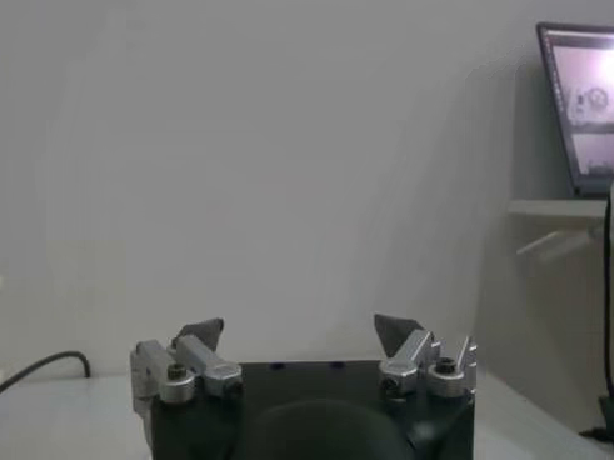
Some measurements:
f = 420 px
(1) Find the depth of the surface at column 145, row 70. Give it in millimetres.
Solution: 544 millimetres
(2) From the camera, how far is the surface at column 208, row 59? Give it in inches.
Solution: 22.2 inches
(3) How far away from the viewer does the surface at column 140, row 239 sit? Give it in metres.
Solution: 0.563 metres
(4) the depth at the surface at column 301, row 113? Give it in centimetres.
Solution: 60.7 centimetres
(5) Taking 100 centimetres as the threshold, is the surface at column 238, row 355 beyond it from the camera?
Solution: No
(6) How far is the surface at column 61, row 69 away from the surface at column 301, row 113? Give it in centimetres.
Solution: 32.1 centimetres
